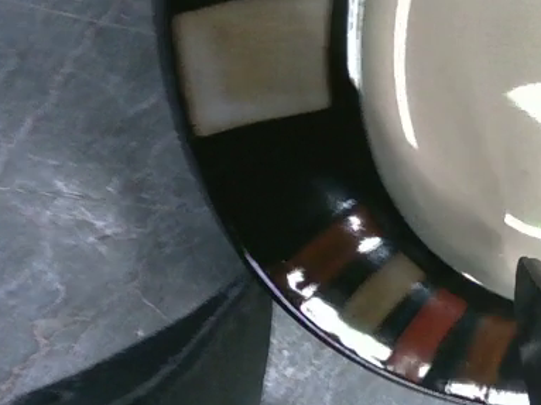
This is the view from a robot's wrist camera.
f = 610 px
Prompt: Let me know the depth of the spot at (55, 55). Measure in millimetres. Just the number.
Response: 135

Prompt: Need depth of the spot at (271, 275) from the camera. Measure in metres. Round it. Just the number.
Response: 0.13

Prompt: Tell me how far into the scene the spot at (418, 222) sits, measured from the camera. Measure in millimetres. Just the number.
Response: 138

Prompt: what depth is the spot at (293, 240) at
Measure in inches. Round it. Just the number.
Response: 5

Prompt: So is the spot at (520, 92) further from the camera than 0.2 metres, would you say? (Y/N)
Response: N.

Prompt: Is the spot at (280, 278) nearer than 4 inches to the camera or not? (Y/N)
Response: N.

